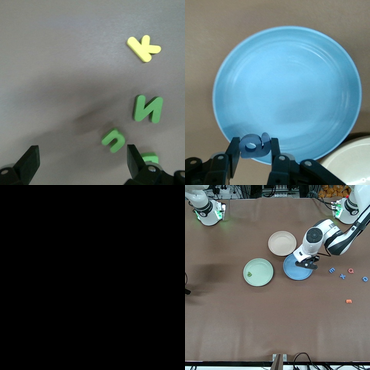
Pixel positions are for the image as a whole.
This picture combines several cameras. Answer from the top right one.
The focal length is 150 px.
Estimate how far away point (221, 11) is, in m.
0.192
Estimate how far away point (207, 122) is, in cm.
23.8
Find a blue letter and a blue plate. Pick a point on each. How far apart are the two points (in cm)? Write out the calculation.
Blue letter: pixel (253, 145), depth ≈ 15.1 cm
Blue plate: pixel (294, 88), depth ≈ 21.5 cm
Offset in the image plane ≈ 8.1 cm
Depth offset = 21.5 − 15.1 = 6.4 cm
Straight-line distance = √(offset in the image plane² + depth offset²) = √(8.1² + 6.4²) = 10.3 cm
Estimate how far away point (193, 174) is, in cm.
10.3
